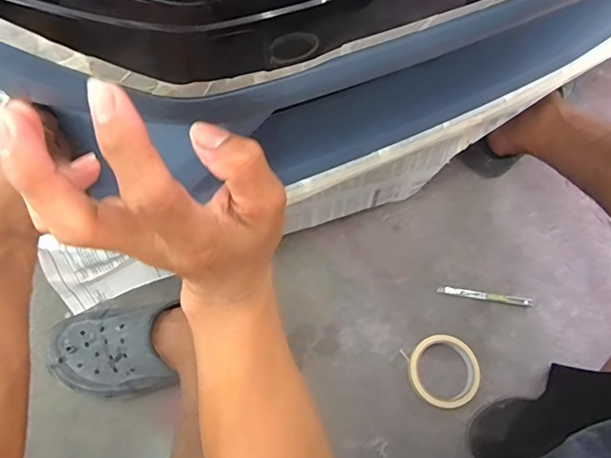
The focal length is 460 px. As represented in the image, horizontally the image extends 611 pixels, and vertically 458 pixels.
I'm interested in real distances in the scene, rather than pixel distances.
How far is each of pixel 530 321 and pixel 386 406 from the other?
25.9 centimetres

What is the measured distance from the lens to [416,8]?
0.664m

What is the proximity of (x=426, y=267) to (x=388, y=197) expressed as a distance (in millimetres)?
127

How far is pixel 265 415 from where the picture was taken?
286 millimetres

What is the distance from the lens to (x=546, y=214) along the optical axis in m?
0.761

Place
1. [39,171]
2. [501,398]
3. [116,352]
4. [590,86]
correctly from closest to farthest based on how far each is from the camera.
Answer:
[39,171] → [116,352] → [501,398] → [590,86]

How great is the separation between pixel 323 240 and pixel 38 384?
447mm

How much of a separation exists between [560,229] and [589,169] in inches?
6.18

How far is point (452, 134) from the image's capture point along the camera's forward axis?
574mm

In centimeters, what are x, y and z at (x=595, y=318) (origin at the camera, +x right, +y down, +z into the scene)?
(44.4, 13.8, 70.5)

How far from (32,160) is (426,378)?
1.988 feet

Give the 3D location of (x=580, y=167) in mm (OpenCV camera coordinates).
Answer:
(380, -86, 636)

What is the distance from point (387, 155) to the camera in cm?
55.0

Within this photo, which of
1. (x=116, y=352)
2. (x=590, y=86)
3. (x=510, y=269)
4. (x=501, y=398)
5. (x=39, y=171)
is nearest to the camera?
(x=39, y=171)

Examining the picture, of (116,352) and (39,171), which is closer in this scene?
(39,171)

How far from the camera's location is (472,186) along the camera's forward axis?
2.509 feet

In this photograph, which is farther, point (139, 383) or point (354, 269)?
point (354, 269)

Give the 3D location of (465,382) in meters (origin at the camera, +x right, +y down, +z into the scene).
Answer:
(0.227, 0.218, 0.654)

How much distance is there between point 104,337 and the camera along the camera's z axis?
0.592 metres

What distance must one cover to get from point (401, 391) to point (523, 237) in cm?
31.8

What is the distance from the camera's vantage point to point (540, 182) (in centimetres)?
77.7

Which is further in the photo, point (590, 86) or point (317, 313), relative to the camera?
point (590, 86)

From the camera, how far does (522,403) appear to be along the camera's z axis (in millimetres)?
629
